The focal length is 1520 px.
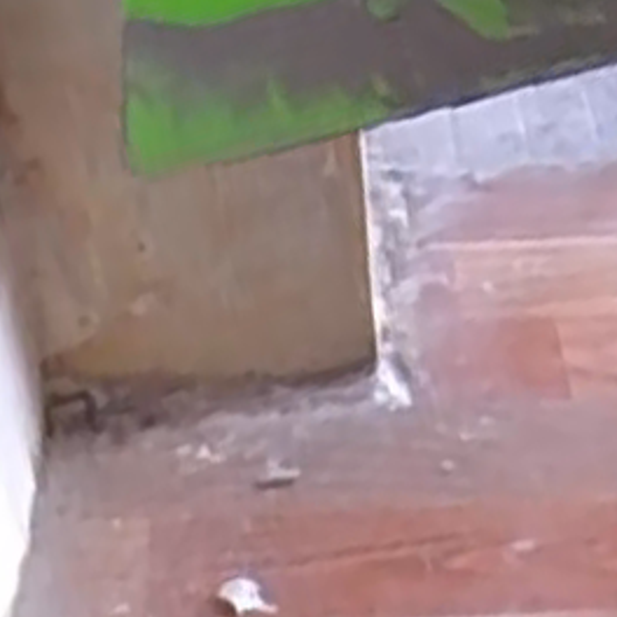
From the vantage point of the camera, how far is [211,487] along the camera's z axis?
64.3 cm

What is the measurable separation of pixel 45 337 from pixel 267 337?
0.096 m

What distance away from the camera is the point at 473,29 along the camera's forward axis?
34.1 centimetres

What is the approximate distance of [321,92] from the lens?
1.086 ft

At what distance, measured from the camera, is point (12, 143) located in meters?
0.603

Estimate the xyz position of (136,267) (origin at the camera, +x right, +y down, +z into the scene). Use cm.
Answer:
(-7.3, -1.8, 64.5)

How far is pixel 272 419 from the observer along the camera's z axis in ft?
2.208

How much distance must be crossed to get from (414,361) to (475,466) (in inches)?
2.77

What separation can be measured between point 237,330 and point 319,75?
1.121ft

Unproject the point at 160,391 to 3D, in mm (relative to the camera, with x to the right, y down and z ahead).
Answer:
(-65, 36, 679)

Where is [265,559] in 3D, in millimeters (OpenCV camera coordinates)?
(-17, 99, 613)

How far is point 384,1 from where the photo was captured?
345mm

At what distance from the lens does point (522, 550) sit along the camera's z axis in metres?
0.609

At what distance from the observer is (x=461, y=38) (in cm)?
34.0

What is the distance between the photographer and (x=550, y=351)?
698 millimetres

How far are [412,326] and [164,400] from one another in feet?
0.402
